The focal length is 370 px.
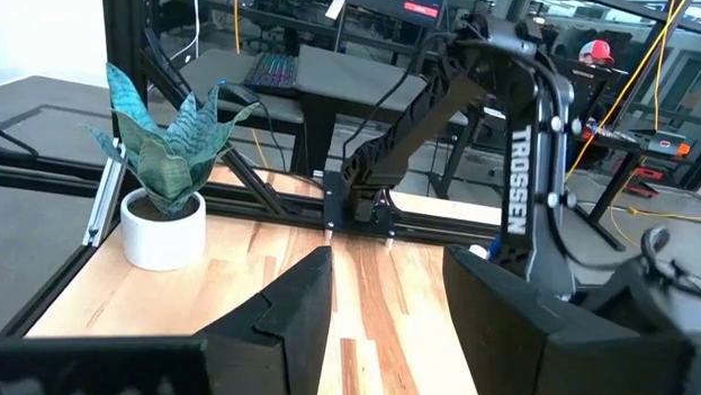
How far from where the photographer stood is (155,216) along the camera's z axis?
463 mm

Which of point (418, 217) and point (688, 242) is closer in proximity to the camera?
point (418, 217)

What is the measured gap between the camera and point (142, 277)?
1.480 ft

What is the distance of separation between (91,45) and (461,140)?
2938 mm

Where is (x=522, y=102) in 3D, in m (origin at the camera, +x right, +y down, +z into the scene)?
(0.160, -0.088, 0.334)

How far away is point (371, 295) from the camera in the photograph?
510mm

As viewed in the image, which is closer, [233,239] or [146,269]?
[146,269]

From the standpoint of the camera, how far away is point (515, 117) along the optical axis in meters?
0.341

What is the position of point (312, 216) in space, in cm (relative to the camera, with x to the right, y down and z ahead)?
(-6.4, 3.2, 62.0)

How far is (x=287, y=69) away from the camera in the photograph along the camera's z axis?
115.9 cm

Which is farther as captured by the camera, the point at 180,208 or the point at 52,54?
the point at 52,54

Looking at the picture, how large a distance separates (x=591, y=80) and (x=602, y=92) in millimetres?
122

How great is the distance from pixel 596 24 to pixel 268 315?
416.4 centimetres

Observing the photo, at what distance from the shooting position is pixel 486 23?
0.356 m

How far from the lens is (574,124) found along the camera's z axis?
1.094ft

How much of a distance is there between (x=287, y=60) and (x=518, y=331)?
52.12 inches

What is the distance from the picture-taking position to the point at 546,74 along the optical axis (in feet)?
1.056

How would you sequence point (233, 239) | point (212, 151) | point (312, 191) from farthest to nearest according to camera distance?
point (312, 191), point (233, 239), point (212, 151)

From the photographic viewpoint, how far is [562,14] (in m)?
3.202

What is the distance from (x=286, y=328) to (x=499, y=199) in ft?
9.923

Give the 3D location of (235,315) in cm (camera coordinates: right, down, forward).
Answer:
(-2.0, 2.1, 6.5)

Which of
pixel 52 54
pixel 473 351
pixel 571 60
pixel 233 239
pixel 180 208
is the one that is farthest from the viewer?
pixel 52 54

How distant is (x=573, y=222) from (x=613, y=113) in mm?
1018
